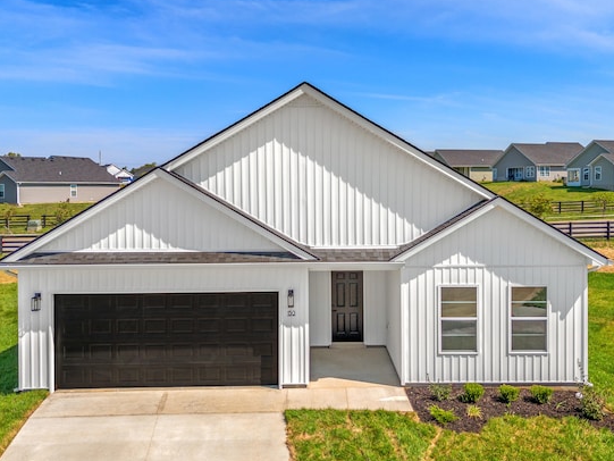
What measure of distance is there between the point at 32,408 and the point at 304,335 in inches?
229

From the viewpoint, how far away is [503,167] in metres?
71.8

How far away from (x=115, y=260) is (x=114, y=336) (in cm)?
179

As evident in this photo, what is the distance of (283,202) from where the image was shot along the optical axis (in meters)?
14.2

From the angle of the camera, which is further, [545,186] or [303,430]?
[545,186]

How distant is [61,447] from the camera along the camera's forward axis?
396 inches

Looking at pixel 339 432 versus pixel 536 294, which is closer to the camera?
pixel 339 432

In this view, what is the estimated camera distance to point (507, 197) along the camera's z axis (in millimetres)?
55714

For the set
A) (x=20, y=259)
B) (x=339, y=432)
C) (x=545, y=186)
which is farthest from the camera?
(x=545, y=186)

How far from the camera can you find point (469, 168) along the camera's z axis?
3019 inches

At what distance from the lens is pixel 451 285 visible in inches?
500

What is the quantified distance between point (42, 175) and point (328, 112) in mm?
51575

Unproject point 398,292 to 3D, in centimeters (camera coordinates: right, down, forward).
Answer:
(213, 143, 1312)

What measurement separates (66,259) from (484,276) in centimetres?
925

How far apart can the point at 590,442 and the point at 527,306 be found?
11.5ft

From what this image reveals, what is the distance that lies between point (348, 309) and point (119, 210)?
6896mm

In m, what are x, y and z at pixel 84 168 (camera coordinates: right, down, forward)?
(-23.73, -6.58, 61.91)

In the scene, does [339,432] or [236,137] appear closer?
[339,432]

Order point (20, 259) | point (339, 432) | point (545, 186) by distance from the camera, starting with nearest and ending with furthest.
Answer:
point (339, 432) → point (20, 259) → point (545, 186)

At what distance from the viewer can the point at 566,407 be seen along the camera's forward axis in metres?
11.3

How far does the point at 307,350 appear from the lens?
42.1ft

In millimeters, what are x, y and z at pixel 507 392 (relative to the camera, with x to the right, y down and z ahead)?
(4120, 3317, 11492)

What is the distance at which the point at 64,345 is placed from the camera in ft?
42.4
